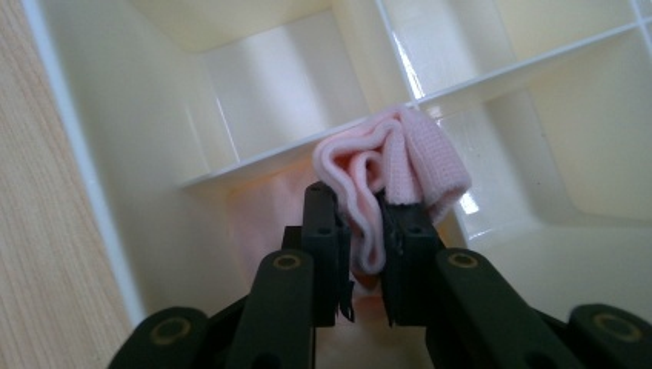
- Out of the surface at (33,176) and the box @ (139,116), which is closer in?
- The box @ (139,116) is closest.
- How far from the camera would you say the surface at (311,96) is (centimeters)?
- I'd estimate 13.3 cm.
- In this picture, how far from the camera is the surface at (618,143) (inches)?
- Looks like 4.1 in.
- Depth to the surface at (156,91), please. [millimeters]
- 92 mm.
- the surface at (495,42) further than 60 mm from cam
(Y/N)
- Y
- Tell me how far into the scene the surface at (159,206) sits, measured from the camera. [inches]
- About 2.8 in.
